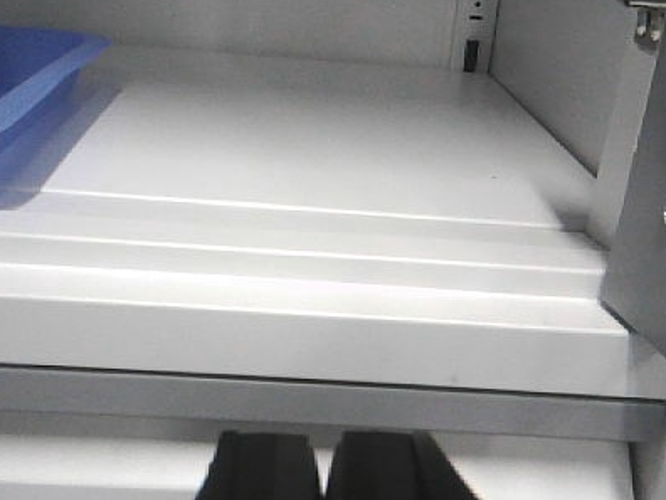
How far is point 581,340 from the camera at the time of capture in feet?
0.864

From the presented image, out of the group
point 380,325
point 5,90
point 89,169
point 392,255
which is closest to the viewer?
point 380,325

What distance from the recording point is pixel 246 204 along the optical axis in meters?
0.338

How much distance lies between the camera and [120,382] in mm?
267

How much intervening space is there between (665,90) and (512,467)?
0.133 m

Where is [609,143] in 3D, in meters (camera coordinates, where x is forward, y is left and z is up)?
(0.325, -0.106, 0.041)

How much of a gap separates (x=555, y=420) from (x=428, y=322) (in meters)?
0.059

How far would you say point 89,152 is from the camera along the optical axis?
0.384 m

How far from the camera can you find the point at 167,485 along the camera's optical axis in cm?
27.8

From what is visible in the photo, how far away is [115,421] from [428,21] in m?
0.470

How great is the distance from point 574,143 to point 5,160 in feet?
0.924

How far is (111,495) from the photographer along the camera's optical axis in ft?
0.919

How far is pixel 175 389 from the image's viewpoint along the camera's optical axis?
26.8 cm

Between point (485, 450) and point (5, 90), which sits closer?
point (485, 450)

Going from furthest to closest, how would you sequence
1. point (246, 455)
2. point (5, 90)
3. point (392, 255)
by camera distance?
point (5, 90) → point (392, 255) → point (246, 455)

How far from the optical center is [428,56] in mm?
667

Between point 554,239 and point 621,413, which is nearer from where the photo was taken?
point 621,413

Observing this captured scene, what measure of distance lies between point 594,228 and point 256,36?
1.315 feet

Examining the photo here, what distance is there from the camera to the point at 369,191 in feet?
1.204

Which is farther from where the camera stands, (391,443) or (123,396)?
(123,396)

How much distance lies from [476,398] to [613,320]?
0.050 metres

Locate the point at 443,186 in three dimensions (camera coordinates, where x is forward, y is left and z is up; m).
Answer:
(0.383, -0.050, 0.029)

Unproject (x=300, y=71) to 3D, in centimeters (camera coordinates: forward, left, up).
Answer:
(60.9, 2.4, 12.9)
